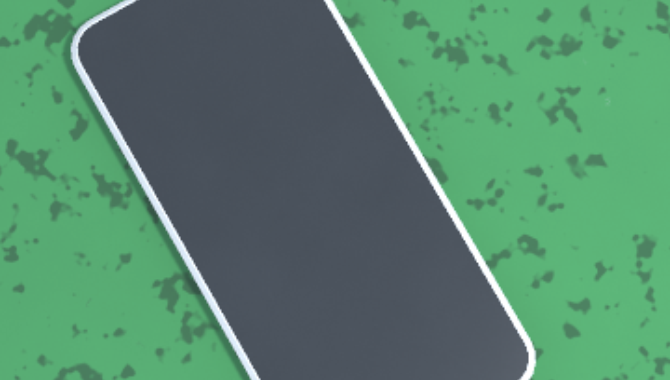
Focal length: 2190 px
Find the distance between point (512, 313) and the camera.
a. 108.9 centimeters
b. 59.6 centimeters
c. 199.1 centimeters
b

Estimate the distance from the camera to the phone at (302, 207).
a. 32.2 centimeters
b. 59.9 centimeters
c. 111.4 centimeters
b

What distance separates the phone at (302, 207) from point (317, 354)?
a. 4.0 centimeters
b. 2.7 centimeters
c. 1.3 centimeters
d. 1.9 centimeters
a

How far into the scene is point (335, 36), counting from the camera?
a. 60.6 centimeters
b. 95.6 centimeters
a

What's the depth of point (482, 302) in this frame?
a. 37.1 centimeters
b. 59.5 centimeters
b

